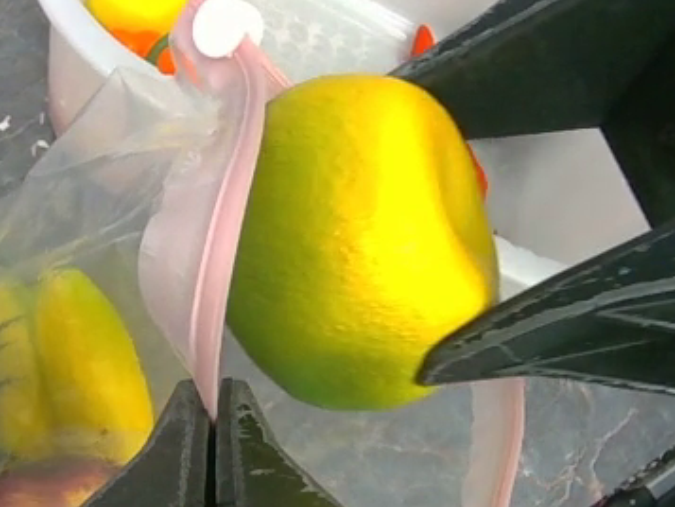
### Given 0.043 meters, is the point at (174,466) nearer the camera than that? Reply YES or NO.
NO

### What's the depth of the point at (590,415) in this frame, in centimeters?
around 53.3 centimeters

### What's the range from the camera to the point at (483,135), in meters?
around 0.224 meters

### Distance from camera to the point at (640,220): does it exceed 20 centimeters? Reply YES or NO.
YES

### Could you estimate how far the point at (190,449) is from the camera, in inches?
around 4.1 inches

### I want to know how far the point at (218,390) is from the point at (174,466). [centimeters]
around 3.6 centimeters

